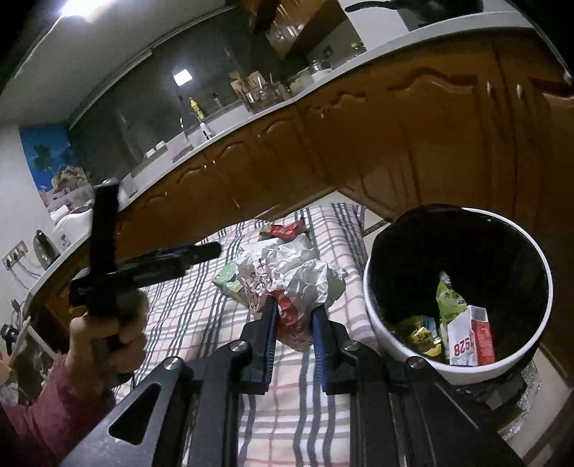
Estimate the real-world distance between the crumpled white-and-red wrapper at <290, 276> and the round white bin at <380, 341>. Measure in metres. Return JSON.
=> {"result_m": 0.099}
Is distance camera to the crumpled white-and-red wrapper at <290, 276> smaller than 0.052 meters? Return JSON.
=> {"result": false}
What depth does the camera see the spot at <186, 93> at in metres? Return JSON.
=> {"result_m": 1.578}
How much distance separates the camera from the round white bin at <380, 341> in metres? Return JSON.
=> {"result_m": 0.159}
What is the distance between the camera and the spot at <332, 341> in metres? Return JSON.
=> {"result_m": 0.085}
